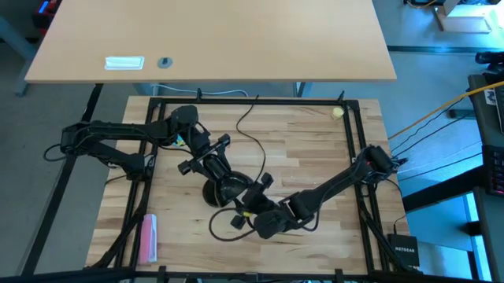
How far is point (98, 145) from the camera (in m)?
0.769
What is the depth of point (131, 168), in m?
0.896
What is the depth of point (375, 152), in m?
0.681
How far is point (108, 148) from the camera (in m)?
0.808
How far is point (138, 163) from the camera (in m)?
0.916
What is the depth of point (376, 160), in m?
0.677
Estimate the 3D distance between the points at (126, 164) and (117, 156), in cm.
5.1
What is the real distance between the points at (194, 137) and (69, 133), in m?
0.336
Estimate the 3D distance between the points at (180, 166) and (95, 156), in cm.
28.9
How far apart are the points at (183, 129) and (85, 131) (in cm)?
28.4
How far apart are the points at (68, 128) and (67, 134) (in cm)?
1.7
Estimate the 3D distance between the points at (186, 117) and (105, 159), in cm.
33.7
